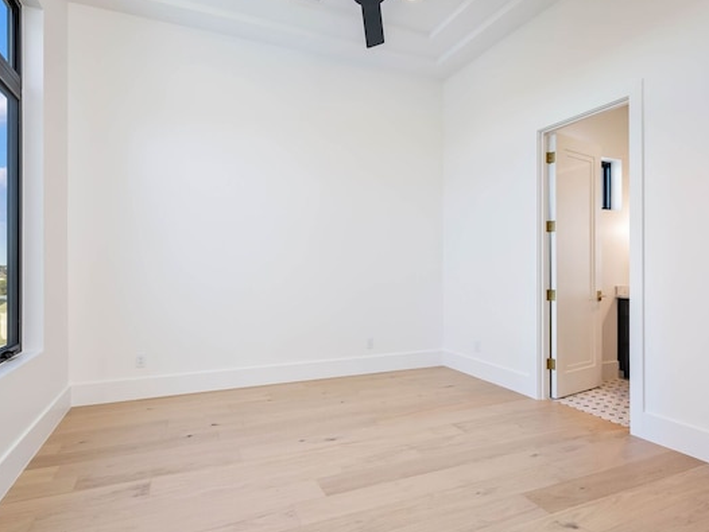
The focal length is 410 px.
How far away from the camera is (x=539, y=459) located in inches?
95.7

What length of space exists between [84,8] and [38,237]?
6.72 ft

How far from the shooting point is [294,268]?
4051mm

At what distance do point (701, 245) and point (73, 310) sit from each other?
4.45 m

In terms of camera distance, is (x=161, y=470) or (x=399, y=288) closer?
(x=161, y=470)

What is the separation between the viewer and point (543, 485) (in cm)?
215

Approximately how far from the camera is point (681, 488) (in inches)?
83.9

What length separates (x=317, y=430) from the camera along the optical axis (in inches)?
113

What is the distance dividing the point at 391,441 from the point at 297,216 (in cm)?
228

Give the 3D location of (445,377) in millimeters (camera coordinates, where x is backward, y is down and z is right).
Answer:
(-4208, 1138, 924)

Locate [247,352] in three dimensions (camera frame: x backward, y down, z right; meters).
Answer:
(-3.87, 0.81, -1.01)

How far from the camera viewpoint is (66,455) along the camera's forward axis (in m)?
2.45

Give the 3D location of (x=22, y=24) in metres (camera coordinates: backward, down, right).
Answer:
(-2.63, -1.57, -2.16)

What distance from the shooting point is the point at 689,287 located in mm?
2509

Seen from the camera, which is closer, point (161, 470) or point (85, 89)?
point (161, 470)

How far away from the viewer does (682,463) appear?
239 centimetres

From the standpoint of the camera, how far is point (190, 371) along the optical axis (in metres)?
3.68

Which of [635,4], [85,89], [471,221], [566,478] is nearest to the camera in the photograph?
[566,478]

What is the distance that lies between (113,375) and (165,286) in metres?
0.83

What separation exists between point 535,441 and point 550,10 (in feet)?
11.0

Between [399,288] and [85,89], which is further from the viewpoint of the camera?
[399,288]

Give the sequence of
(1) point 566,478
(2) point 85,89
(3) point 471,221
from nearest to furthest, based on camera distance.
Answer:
(1) point 566,478
(2) point 85,89
(3) point 471,221

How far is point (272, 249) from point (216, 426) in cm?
167
